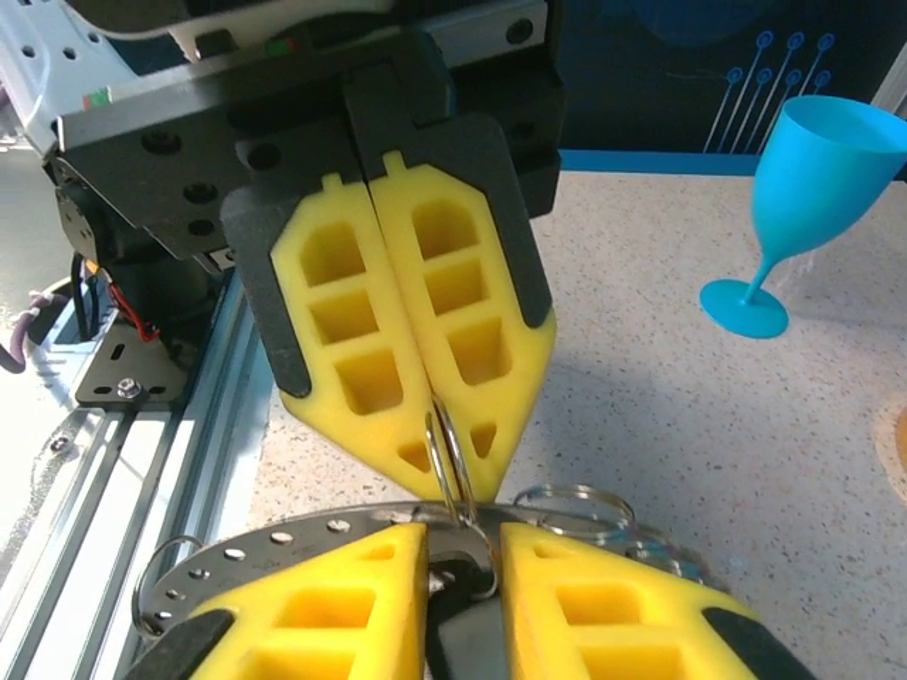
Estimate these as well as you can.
### I'm aiming for the blue goblet: left or right from here?
(A) right
(B) left
A

### camera view, up or down, to get the fingers pointed at the blue goblet
(A) down
(B) up
B

### How much more must the gripper move forward for its fingers to be level with the blue goblet?
(A) 301 mm
(B) 31 mm
(C) 142 mm
(D) 67 mm
A

